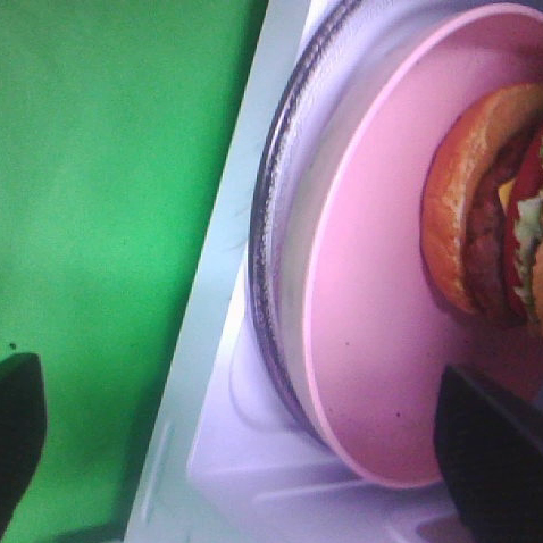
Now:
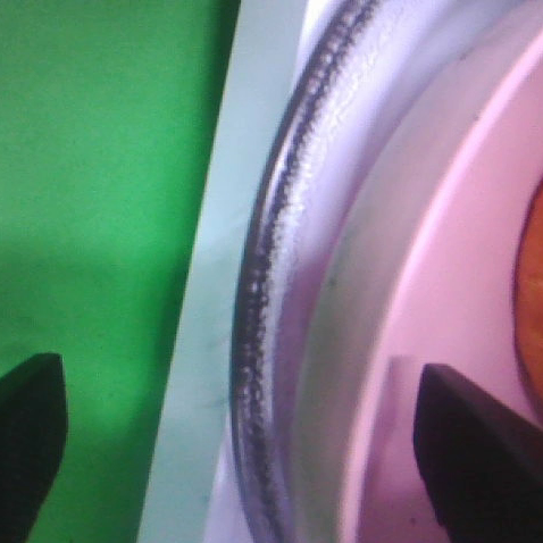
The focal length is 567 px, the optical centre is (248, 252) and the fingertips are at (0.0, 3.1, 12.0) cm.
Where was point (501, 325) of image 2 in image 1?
[411, 230]
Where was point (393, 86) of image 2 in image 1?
[355, 68]
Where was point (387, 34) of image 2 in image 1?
[351, 37]
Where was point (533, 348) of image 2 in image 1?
[429, 244]
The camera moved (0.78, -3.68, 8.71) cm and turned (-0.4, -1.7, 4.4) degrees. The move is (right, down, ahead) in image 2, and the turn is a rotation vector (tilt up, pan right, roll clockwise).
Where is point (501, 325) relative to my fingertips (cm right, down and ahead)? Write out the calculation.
In image 1: (411, 230)
Lens distortion: small
With the camera's turn undone = (411, 230) rotated by (0.4, 1.7, -4.4) degrees = (427, 213)
Shift in y = 213 - 325 = -112 px
Pixels from centre = 213 - 252 = -39 px
Depth = (focal length * move down - pixels from centre * move ahead) / shift = (567 * (-3.68) - (-39) * 8.71) / (-112) = (-2086.56 - (-339.69)) / (-112) = -1746.87 / (-112) = 15.6 cm
Right of the camera = (x - centre x) * depth / focal length = (501 - 248) * 15.6 / 567 = 7.0 cm
Down from the camera = (y - centre y) * depth / focal length = (325 - 252) * 15.6 / 567 = 2.0 cm
Offset = (right, down, depth) - fingertips = (7.0, 2.0, 15.6) - (0.0, 3.1, 12.0) = (7.0, -1.1, 3.6) cm
Between the fingers? no
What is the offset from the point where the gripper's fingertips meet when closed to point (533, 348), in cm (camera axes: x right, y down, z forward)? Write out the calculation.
In image 1: (429, 244)
Lens distortion: small
With the camera's turn undone = (429, 244) rotated by (0.4, 1.7, -4.4) degrees = (446, 225)
Shift in y = 225 - 348 = -123 px
Pixels from centre = 225 - 252 = -27 px
Depth = (focal length * move down - pixels from centre * move ahead) / shift = (567 * (-3.68) - (-27) * 8.71) / (-123) = (-2086.56 - (-235.17)) / (-123) = -1851.39 / (-123) = 15.1 cm
Right of the camera = (x - centre x) * depth / focal length = (533 - 248) * 15.1 / 567 = 7.6 cm
Down from the camera = (y - centre y) * depth / focal length = (348 - 252) * 15.1 / 567 = 2.6 cm
Offset = (right, down, depth) - fingertips = (7.6, 2.6, 15.1) - (0.0, 3.1, 12.0) = (7.6, -0.5, 3.1) cm
Between the fingers? no
